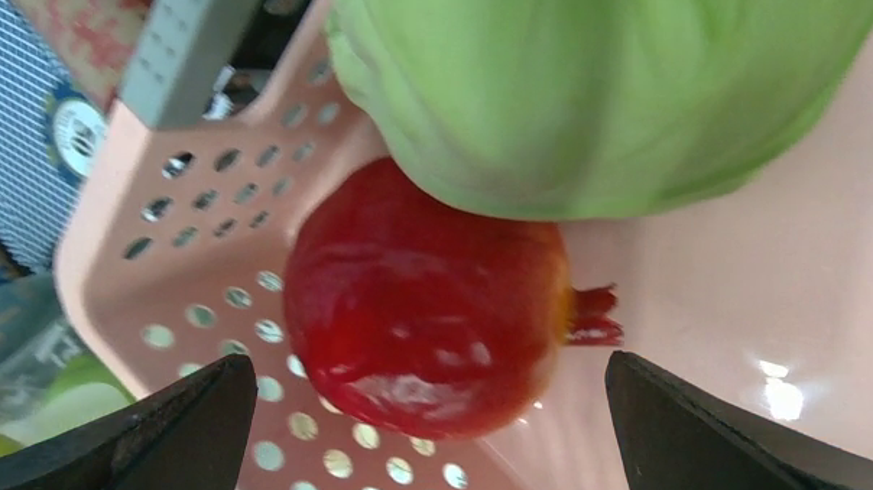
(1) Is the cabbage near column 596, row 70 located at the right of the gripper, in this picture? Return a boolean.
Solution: True
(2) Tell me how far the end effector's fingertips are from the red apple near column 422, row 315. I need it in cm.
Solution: 2.1 centimeters
